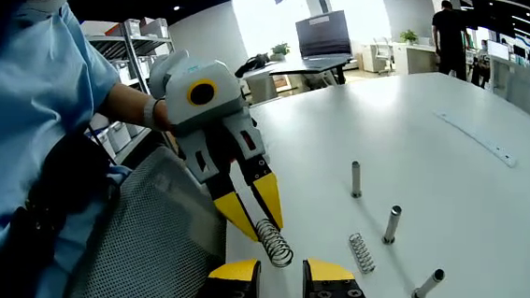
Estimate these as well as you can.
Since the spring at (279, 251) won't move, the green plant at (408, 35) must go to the left in the image to meet it.
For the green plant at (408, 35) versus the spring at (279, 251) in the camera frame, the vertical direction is up.
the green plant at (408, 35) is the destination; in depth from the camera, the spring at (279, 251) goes farther
